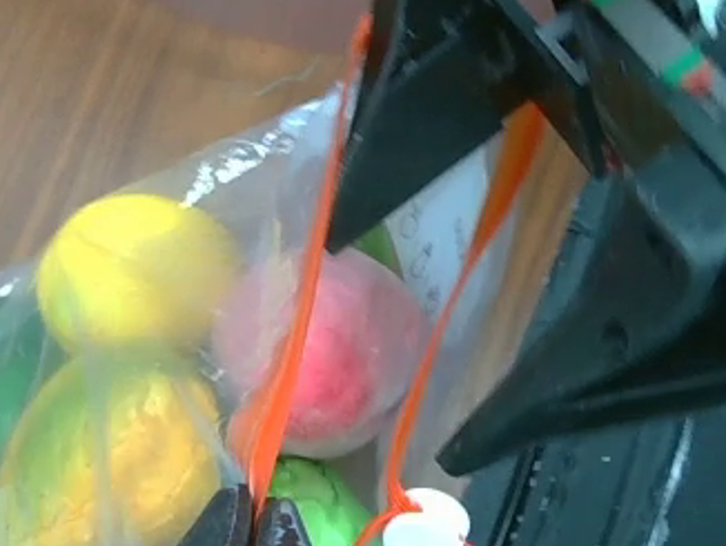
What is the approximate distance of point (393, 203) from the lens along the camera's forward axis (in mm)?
281

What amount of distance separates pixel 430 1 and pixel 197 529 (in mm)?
157

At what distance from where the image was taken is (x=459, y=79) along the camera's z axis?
254 millimetres

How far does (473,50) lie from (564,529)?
0.24 meters

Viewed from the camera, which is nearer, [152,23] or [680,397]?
[680,397]

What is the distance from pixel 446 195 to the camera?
1.016ft

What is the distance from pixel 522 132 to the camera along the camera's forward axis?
0.29 meters

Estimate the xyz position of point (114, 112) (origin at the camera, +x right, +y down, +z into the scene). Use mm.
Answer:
(-121, -77, 424)

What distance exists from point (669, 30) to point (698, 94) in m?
0.01

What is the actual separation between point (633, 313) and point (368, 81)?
0.351 feet

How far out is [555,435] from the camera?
0.763 feet

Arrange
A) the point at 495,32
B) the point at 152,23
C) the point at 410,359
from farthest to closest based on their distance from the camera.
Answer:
the point at 152,23, the point at 410,359, the point at 495,32

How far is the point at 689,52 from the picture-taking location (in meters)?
0.16

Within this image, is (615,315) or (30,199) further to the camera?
(30,199)

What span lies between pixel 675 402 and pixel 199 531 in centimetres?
14.9

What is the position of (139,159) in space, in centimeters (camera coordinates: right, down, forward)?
(-10.8, -5.4, 41.8)

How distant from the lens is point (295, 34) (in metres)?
0.45

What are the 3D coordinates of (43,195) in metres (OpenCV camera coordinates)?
(-0.151, -0.037, 0.406)

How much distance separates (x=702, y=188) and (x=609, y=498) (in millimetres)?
277

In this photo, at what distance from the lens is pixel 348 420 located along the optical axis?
26.7 centimetres

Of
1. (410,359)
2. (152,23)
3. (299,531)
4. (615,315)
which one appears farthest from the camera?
(152,23)

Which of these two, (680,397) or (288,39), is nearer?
(680,397)

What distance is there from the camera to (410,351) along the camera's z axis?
11.24 inches
